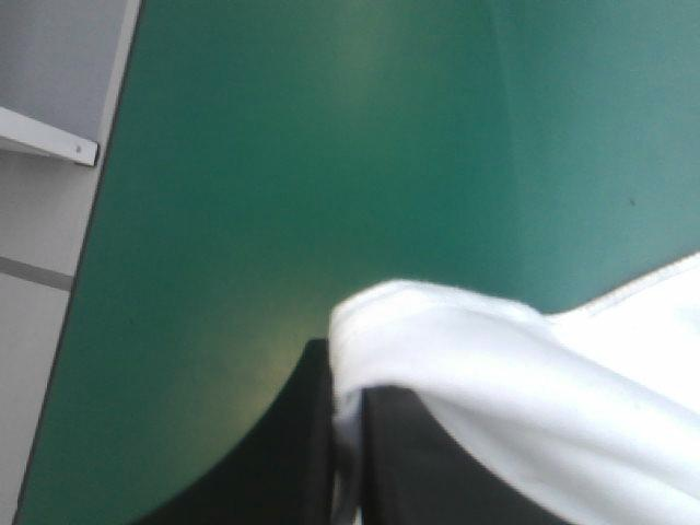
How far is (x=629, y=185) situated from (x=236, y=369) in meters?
0.154

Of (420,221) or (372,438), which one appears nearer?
(372,438)

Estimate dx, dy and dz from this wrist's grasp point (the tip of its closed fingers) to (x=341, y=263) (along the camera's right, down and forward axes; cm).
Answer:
(-0.3, -2.1, 8.4)

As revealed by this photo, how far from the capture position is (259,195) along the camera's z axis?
0.219m

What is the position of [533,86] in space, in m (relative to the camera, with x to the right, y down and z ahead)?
(0.066, -0.052, 0.192)

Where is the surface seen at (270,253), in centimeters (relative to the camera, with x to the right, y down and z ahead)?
(-3.0, 0.7, 21.3)

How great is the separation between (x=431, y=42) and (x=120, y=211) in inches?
5.84

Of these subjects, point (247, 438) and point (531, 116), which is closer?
point (247, 438)

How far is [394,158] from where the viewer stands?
20.3 centimetres

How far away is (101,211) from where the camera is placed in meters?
0.241

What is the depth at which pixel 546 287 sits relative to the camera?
0.181 m

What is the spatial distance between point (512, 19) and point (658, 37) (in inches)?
1.90

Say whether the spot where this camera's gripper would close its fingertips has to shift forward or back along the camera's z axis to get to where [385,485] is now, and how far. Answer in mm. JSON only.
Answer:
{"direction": "back", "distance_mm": 54}

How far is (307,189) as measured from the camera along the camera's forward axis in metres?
0.212

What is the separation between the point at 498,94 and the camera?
195 millimetres

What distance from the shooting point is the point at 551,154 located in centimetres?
18.7

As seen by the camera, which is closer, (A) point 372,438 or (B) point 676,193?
(A) point 372,438

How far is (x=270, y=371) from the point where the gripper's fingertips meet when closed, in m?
0.093

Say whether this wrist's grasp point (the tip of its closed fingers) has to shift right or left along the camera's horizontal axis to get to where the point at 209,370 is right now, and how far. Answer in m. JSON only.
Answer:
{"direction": "left", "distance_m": 0.055}

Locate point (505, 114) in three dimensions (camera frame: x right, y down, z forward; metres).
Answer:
(0.057, -0.043, 0.193)

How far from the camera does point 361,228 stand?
0.667 feet

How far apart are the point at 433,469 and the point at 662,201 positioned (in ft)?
0.470

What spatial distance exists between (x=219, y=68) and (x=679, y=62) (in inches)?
6.80

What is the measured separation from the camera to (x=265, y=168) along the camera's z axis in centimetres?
21.9

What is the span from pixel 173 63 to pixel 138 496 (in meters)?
0.181
